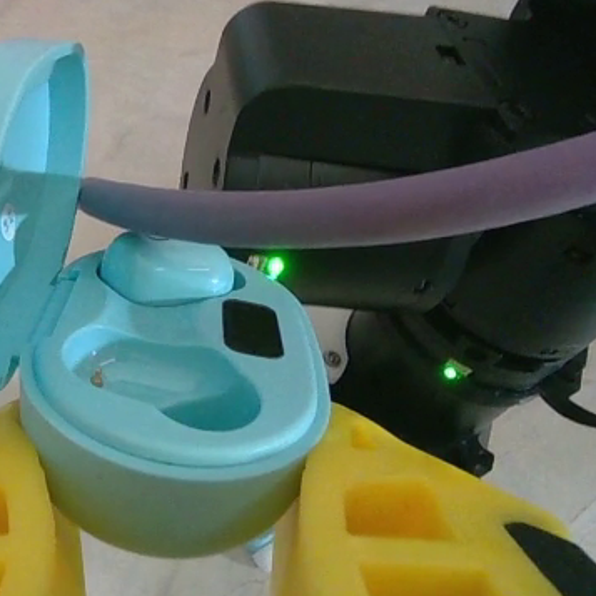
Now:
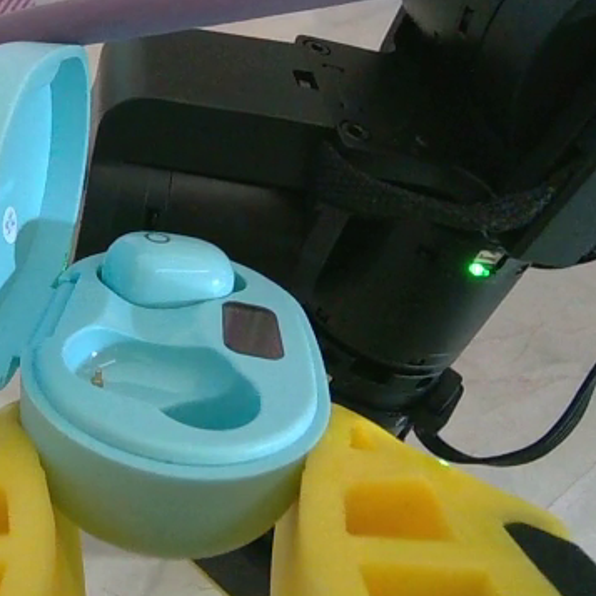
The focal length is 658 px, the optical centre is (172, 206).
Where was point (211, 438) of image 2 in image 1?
moved
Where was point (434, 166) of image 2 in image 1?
moved
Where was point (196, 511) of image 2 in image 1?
on the gripper
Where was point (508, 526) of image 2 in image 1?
on the gripper
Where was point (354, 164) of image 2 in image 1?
moved
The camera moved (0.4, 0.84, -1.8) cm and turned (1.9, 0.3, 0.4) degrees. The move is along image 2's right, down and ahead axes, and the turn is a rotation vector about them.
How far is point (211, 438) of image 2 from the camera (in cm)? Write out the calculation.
Match in image 1: it moved, so can't triangulate
Estimated depth ≈ 6.8 cm
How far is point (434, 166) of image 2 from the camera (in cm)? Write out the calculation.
Match in image 1: it moved, so can't triangulate
Estimated depth ≈ 13.9 cm
